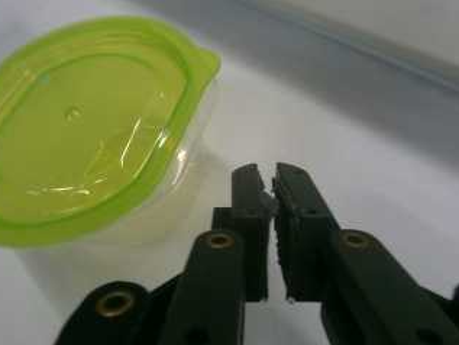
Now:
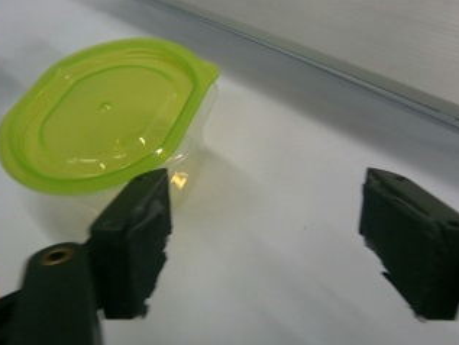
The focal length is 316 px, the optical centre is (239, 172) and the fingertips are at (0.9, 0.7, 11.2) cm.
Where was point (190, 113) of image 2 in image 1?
[183, 119]
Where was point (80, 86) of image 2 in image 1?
[42, 84]
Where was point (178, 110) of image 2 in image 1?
[168, 115]
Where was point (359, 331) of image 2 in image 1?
out of view
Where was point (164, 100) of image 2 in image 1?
[148, 101]
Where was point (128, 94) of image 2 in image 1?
[102, 95]
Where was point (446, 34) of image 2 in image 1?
out of view
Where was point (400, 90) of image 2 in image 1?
[443, 69]
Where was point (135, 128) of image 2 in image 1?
[114, 140]
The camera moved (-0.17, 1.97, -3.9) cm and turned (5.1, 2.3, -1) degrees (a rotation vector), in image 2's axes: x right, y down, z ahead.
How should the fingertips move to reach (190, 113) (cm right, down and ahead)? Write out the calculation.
Same point in image 1: (183, 119)
Lens distortion: small
With the camera's turn undone = (183, 119) rotated by (-5.1, -2.3, 1) degrees = (171, 146)
Parallax in y = 146 - 113 = 33 px
Pixels from centre = 146 - 172 = -26 px
Depth = (focal length * move down - pixels from centre * move ahead) / parallax = (316 * 1.97 - (-26) * (-3.9)) / 33 = (622.52 - 101.4) / 33 = 521.12 / 33 = 15.8 cm
Right of the camera = (x - centre x) * depth / focal length = (190 - 239) * 15.8 / 316 = -2.5 cm
Down from the camera = (y - centre y) * depth / focal length = (113 - 172) * 15.8 / 316 = -3.0 cm
From the fingertips = (right, down, depth) - fingertips = (-2.5, -3.0, 15.8) - (0.9, 0.7, 11.2) = (-3.4, -3.7, 4.6) cm
Between the fingers? no
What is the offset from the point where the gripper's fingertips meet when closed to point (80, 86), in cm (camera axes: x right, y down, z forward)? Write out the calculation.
Same point in image 1: (42, 84)
Lens distortion: small
With the camera's turn undone = (42, 84) rotated by (-5.1, -2.3, 1) degrees = (30, 108)
Parallax in x = 30 - 80 = -50 px
Pixels from centre = 30 - 239 = -209 px
Depth = (focal length * move right - pixels from centre * move ahead) / parallax = (316 * (-0.17) - (-209) * (-3.9)) / (-50) = (-53.72 - 815.1) / (-50) = -868.82 / (-50) = 17.4 cm
Right of the camera ≈ -8.9 cm
Down from the camera ≈ -4.8 cm
From the fingertips = (right, down, depth) - fingertips = (-8.9, -4.8, 17.4) - (0.9, 0.7, 11.2) = (-9.8, -5.5, 6.2) cm
Between the fingers? no
